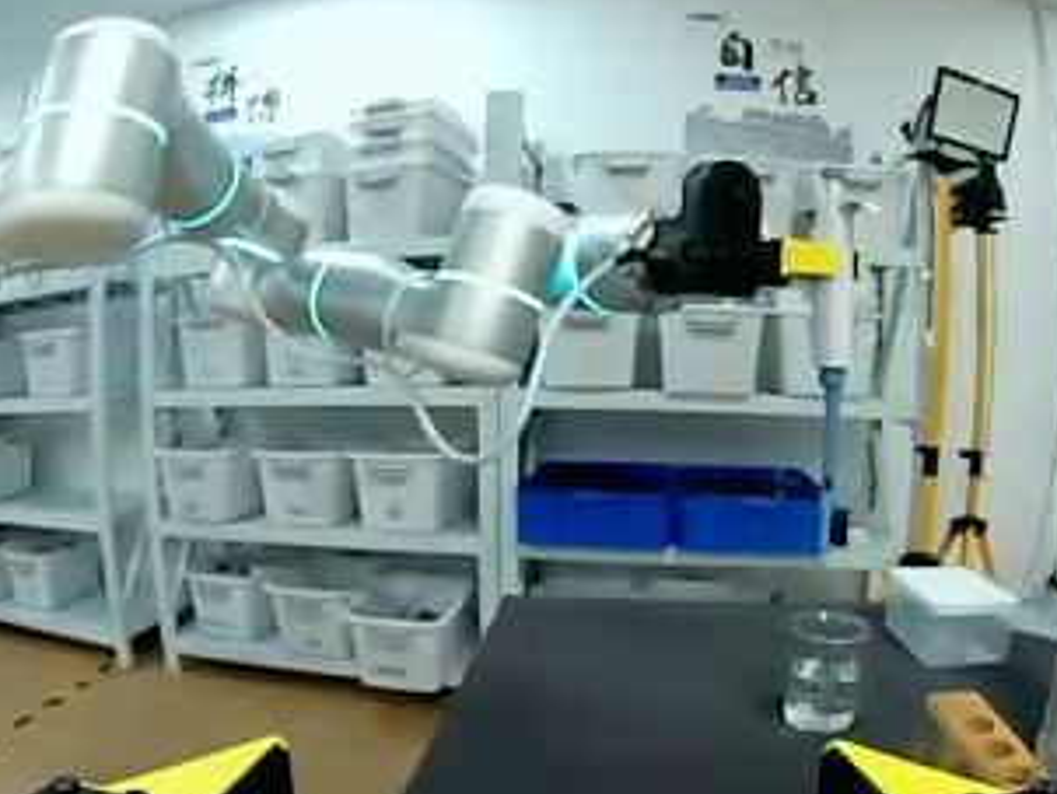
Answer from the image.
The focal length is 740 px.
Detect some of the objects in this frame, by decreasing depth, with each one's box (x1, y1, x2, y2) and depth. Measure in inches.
1. white storage bin: [4, 535, 102, 609]; 92.8 in
2. white storage bin: [186, 570, 276, 640]; 89.4 in
3. white storage bin: [266, 574, 354, 661]; 84.8 in
4. white storage bin: [175, 318, 266, 388]; 83.9 in
5. white storage bin: [158, 448, 262, 525]; 83.8 in
6. white storage bin: [256, 448, 357, 528]; 83.7 in
7. white storage bin: [266, 332, 360, 388]; 83.1 in
8. white storage bin: [350, 451, 476, 532]; 81.9 in
9. white storage bin: [346, 581, 472, 693]; 78.2 in
10. blue plastic bin: [518, 462, 672, 553]; 76.9 in
11. blue plastic bin: [676, 465, 826, 556]; 75.1 in
12. white storage bin: [542, 304, 640, 392]; 74.7 in
13. white storage bin: [570, 154, 686, 217]; 72.7 in
14. white storage bin: [662, 301, 766, 399]; 72.0 in
15. white plastic box: [886, 567, 1018, 668]; 24.8 in
16. clear glass cup: [780, 612, 868, 735]; 20.7 in

